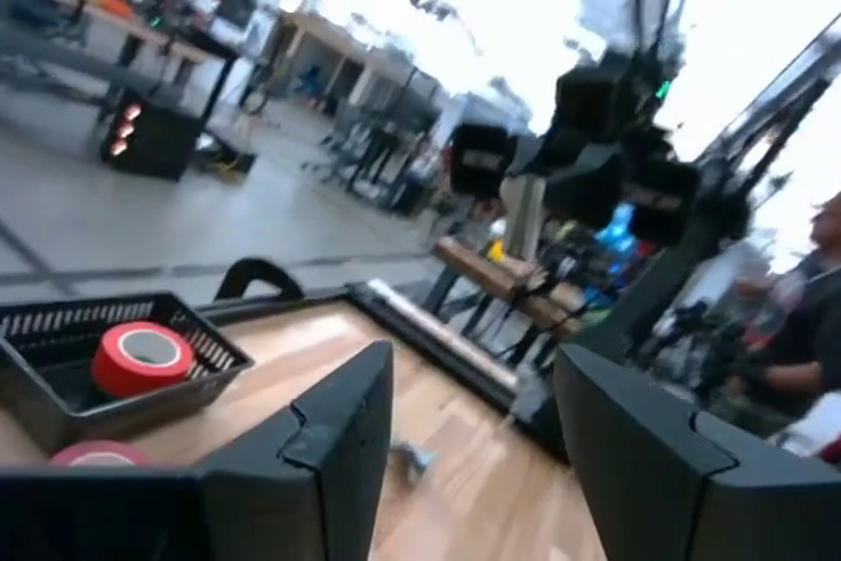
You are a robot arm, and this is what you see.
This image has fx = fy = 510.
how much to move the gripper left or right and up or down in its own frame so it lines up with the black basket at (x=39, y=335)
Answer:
left: 294 mm, down: 103 mm
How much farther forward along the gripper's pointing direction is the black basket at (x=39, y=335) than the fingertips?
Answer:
230 mm
